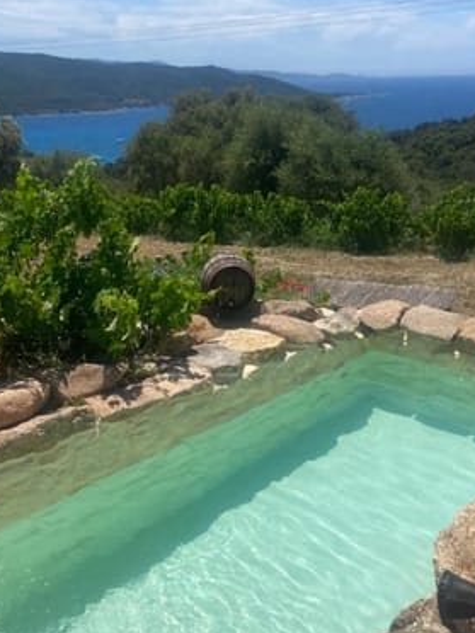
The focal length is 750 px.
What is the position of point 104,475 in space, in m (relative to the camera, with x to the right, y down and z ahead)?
(-1.01, 1.20, 5.73)

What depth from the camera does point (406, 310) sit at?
355 inches

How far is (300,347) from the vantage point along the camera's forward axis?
27.0ft

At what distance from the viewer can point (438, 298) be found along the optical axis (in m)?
9.47

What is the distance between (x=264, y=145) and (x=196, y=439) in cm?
2297

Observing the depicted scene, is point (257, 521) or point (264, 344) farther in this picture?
point (264, 344)

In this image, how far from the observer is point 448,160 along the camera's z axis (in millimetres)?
57076

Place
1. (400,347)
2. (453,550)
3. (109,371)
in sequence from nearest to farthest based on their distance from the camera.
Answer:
(453,550)
(109,371)
(400,347)

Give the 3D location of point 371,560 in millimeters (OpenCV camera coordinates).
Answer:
(868, 1575, 4956)

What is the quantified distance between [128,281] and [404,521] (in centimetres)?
342

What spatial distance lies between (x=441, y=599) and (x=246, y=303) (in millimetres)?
5313

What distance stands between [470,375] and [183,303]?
3055mm

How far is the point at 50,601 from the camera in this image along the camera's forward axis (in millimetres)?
4397

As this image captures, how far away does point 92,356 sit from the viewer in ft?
23.1

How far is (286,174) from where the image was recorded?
981 inches

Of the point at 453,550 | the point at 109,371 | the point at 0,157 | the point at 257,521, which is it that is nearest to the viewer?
the point at 453,550

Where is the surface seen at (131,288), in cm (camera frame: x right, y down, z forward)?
(-102, -27, 721)

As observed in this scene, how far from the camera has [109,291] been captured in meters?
6.86

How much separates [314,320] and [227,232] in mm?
6136

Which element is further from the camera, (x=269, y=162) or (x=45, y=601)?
(x=269, y=162)

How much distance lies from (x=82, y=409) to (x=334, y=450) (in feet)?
7.09

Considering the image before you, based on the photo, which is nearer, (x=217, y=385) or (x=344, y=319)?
(x=217, y=385)

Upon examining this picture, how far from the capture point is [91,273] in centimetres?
710
